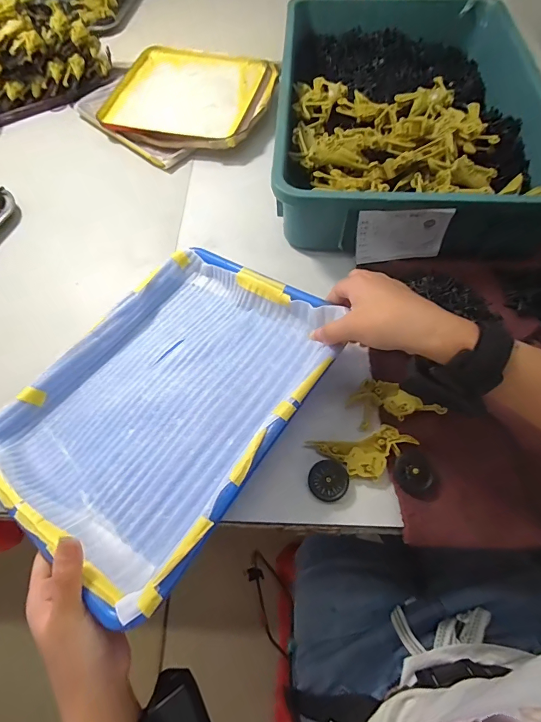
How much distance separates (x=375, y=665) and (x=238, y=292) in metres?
0.447

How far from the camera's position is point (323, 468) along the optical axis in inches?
14.55

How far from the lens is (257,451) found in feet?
1.030

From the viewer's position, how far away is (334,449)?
378 millimetres

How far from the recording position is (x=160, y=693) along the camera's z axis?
281 mm

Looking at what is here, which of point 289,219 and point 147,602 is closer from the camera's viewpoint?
point 147,602

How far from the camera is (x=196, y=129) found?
62.9 centimetres

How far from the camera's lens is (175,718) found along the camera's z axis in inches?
10.76

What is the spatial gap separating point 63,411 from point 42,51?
64.1cm

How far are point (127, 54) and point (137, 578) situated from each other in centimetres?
94.5

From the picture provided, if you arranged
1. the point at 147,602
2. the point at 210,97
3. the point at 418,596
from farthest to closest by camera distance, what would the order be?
the point at 210,97 → the point at 418,596 → the point at 147,602

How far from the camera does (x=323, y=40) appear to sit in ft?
2.239

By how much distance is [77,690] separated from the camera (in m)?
0.258

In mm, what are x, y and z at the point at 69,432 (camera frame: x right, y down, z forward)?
(-205, 73, 379)

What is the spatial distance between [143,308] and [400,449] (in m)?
0.325

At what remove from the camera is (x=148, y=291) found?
0.444 metres

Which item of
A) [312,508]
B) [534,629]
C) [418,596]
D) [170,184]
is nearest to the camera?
[312,508]

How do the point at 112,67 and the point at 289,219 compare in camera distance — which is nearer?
the point at 289,219

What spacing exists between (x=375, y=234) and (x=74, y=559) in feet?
1.481

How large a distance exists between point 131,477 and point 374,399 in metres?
0.255

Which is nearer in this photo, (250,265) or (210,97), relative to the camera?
(250,265)

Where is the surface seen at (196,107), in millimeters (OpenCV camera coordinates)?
(-128, -439, 644)

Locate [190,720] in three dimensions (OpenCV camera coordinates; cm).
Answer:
(-6.0, 26.6, 27.6)
